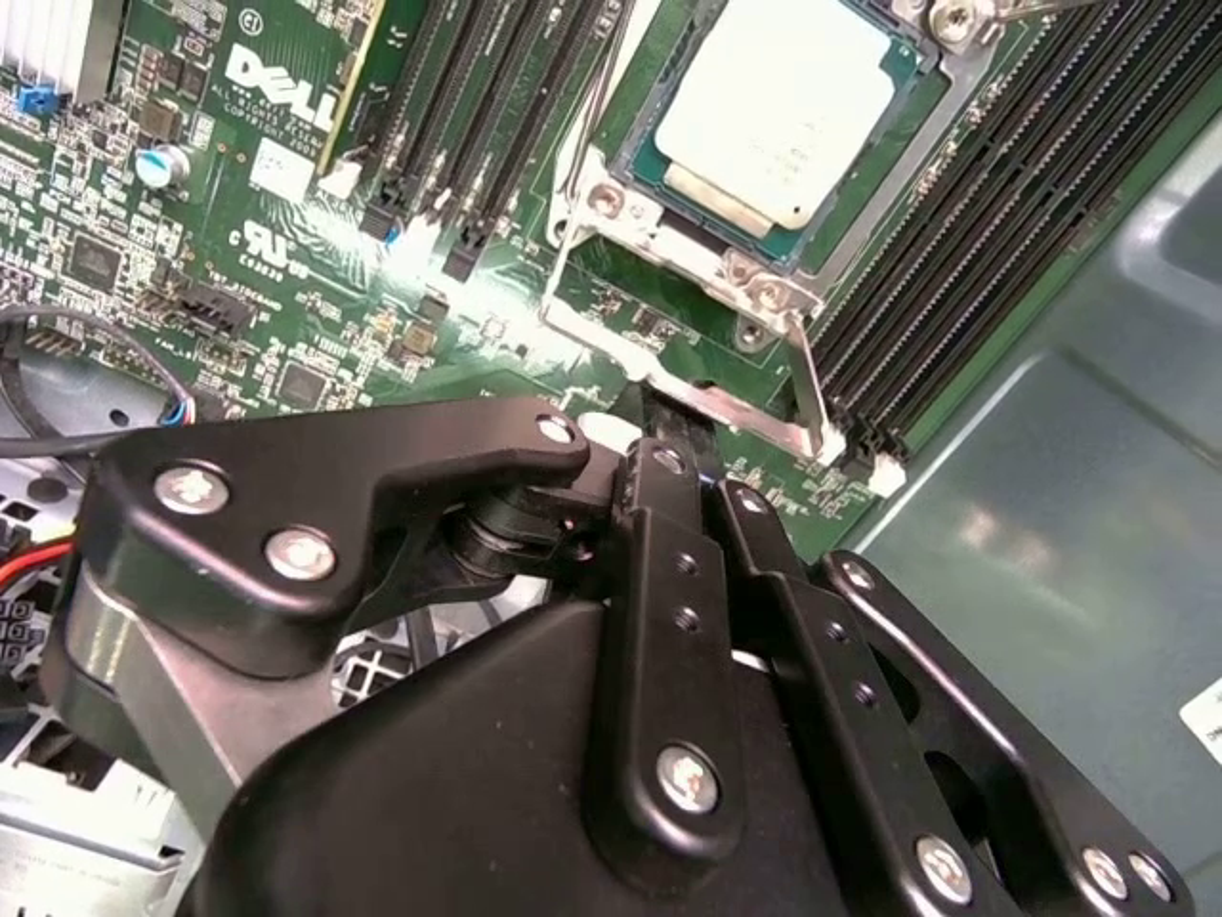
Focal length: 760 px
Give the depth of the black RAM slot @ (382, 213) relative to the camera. 16.8 cm
